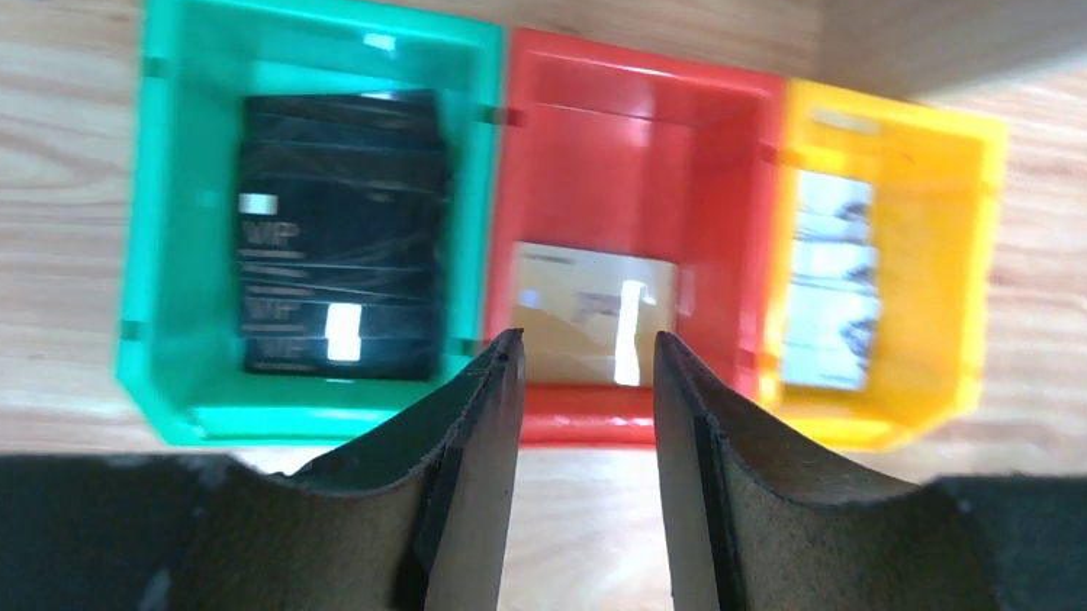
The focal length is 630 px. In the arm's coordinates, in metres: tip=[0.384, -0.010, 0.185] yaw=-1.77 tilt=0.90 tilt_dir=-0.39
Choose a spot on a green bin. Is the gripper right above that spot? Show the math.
Green bin: at (170, 205)
Where the gripper would land: (507, 299)
Error right in the picture: about -0.126 m
Error up in the picture: about 0.037 m
Picture right, in the arm's axes = (cos(yaw), sin(yaw)) = (cos(-1.77), sin(-1.77)) = (-0.198, -0.980)
Picture up, in the arm's axes = (-sin(yaw), cos(yaw)) = (0.980, -0.198)
Move = error right * picture right + error up * picture up = -0.126 * (-0.198, -0.980) + 0.037 * (0.980, -0.198) = (0.061, 0.116) m
Goal = tip + move = (0.384, -0.010) + (0.061, 0.116) = (0.445, 0.106) m
Length of the move = sqrt(0.061^2 + 0.116^2) = 0.131 m
Lined up (within 0.02 m)? 0.131 >= 0.02, so no
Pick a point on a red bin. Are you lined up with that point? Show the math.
Red bin: at (642, 89)
Where the gripper would land: (507, 299)
Error right in the picture: about 0.051 m
Error up in the picture: about 0.095 m
Picture right, in the arm's axes = (cos(yaw), sin(yaw)) = (cos(-1.77), sin(-1.77)) = (-0.198, -0.980)
Picture up, in the arm's axes = (-sin(yaw), cos(yaw)) = (0.980, -0.198)
Move = error right * picture right + error up * picture up = 0.051 * (-0.198, -0.980) + 0.095 * (0.980, -0.198) = (0.083, -0.069) m
Goal = tip + move = (0.384, -0.010) + (0.083, -0.069) = (0.467, -0.079) m
Length of the move = sqrt(0.083^2 + (-0.069)^2) = 0.108 m
Lined up (within 0.02 m)? 0.108 >= 0.02, so no
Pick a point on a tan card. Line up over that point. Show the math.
Tan card: at (594, 314)
Where the gripper would land: (507, 299)
Error right in the picture: about 0.044 m
Error up in the picture: about -0.007 m
Picture right, in the arm's axes = (cos(yaw), sin(yaw)) = (cos(-1.77), sin(-1.77)) = (-0.198, -0.980)
Picture up, in the arm's axes = (-sin(yaw), cos(yaw)) = (0.980, -0.198)
Move = error right * picture right + error up * picture up = 0.044 * (-0.198, -0.980) + (-0.007) * (0.980, -0.198) = (-0.016, -0.042) m
Goal = tip + move = (0.384, -0.010) + (-0.016, -0.042) = (0.368, -0.052) m
Length of the move = sqrt((-0.016)^2 + (-0.042)^2) = 0.045 m
Lined up already (within 0.02 m)? 0.045 >= 0.02, so no
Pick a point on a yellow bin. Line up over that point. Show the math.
Yellow bin: at (909, 147)
Where the gripper would land: (507, 299)
Error right in the picture: about 0.198 m
Error up in the picture: about 0.081 m
Picture right, in the arm's axes = (cos(yaw), sin(yaw)) = (cos(-1.77), sin(-1.77)) = (-0.198, -0.980)
Picture up, in the arm's axes = (-sin(yaw), cos(yaw)) = (0.980, -0.198)
Move = error right * picture right + error up * picture up = 0.198 * (-0.198, -0.980) + 0.081 * (0.980, -0.198) = (0.040, -0.210) m
Goal = tip + move = (0.384, -0.010) + (0.040, -0.210) = (0.424, -0.220) m
Length of the move = sqrt(0.040^2 + (-0.210)^2) = 0.214 m
Lined up already (within 0.02 m)? 0.214 >= 0.02, so no
